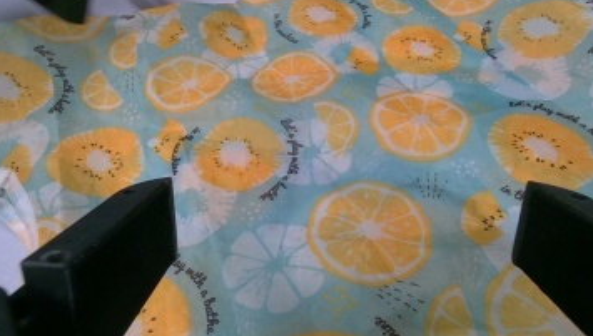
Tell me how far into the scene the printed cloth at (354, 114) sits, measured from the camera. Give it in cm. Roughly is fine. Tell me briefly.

20 cm or so.

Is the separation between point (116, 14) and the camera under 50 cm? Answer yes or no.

Yes.

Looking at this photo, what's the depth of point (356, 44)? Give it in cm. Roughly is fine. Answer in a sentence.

It's 23 cm away.

